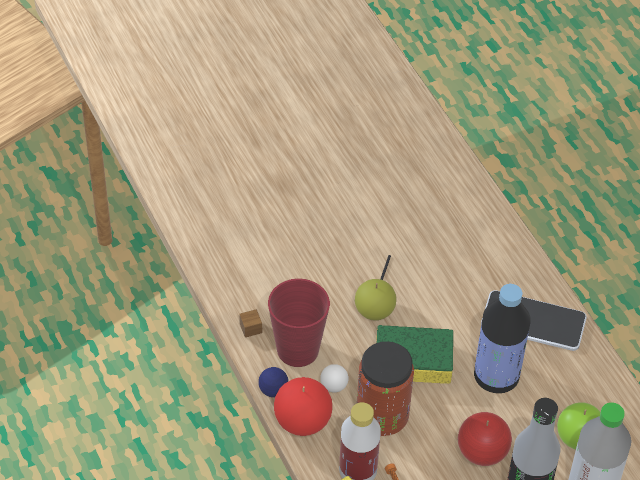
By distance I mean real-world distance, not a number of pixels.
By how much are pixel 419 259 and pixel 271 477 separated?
0.699m

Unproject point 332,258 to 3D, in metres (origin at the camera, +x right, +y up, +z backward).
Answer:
(0.019, -0.028, -2.646)

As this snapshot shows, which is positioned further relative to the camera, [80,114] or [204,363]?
[80,114]

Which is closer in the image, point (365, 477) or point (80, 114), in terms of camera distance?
point (365, 477)

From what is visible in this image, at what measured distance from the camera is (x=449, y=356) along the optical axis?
98.07 inches

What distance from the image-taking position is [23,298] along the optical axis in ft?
11.191

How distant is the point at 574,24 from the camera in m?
3.923

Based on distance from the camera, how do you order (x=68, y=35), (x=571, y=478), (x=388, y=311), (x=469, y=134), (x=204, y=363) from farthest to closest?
(x=469, y=134), (x=204, y=363), (x=68, y=35), (x=388, y=311), (x=571, y=478)

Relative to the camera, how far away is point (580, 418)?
7.882ft

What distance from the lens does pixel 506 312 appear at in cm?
237.8

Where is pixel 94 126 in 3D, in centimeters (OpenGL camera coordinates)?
(-41.5, 20.9, -322.6)

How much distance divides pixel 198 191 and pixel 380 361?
0.507 metres

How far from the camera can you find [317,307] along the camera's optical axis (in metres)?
2.497

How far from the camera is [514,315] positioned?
7.809 ft

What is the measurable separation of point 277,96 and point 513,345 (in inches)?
26.51

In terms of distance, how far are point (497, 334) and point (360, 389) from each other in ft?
0.661

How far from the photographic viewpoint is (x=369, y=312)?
254.1 centimetres
